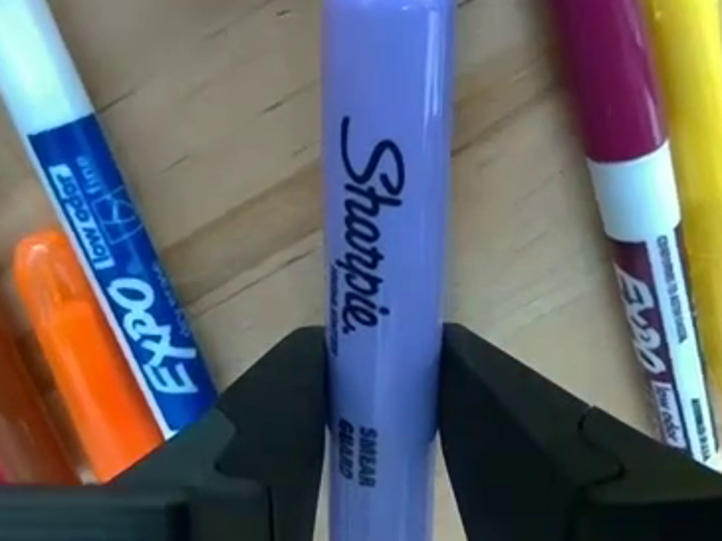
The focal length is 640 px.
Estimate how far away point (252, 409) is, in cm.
7.2
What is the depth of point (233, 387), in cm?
7.8
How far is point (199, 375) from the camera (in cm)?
10.3
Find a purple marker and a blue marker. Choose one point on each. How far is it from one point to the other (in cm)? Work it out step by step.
Purple marker: at (385, 222), depth ≈ 8.3 cm
Blue marker: at (66, 151), depth ≈ 9.0 cm
Gap across the image ≈ 4.5 cm
Depth gap = 9.0 - 8.3 = 0.7 cm
Straight-line distance = √(gap across the image² + depth gap²) = √(4.5² + 0.7²) = 4.6 cm
